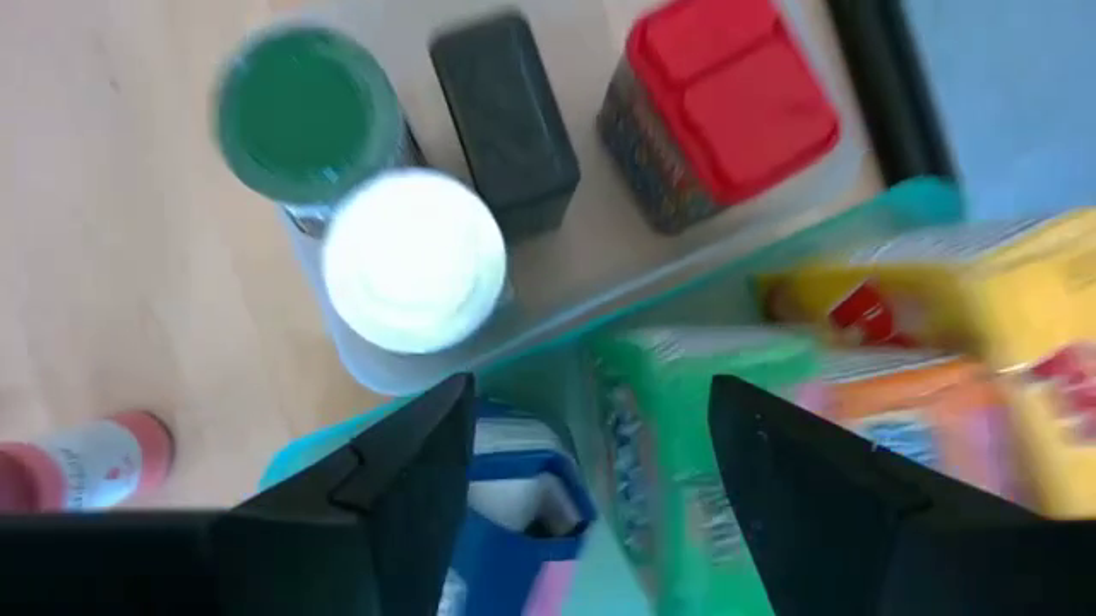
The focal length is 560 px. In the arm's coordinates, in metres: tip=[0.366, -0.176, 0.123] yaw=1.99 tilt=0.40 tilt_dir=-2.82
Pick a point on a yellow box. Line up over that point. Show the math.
Yellow box: pixel (980, 288)
Where the gripper would land: (557, 359)
Offset right in the image ≈ 0.093 m
Offset up in the image ≈ 0.023 m
Image right, in the arm's axes = (cos(yaw), sin(yaw)) = (cos(1.99), sin(1.99)) = (-0.407, 0.913)
Image up, in the arm's axes = (-sin(yaw), cos(yaw)) = (-0.913, -0.407)
Move = offset right × image right + offset up × image up = 0.093 × (-0.407, 0.913) + 0.023 × (-0.913, -0.407) = (-0.059, 0.076) m
New position = tip + move = (0.366, -0.176) + (-0.059, 0.076) = (0.307, -0.100) m
Length of the move = √((-0.059)² + 0.076²) = 0.096 m
Lined up already (within 0.02 m)? 0.096 ≥ 0.02, so no
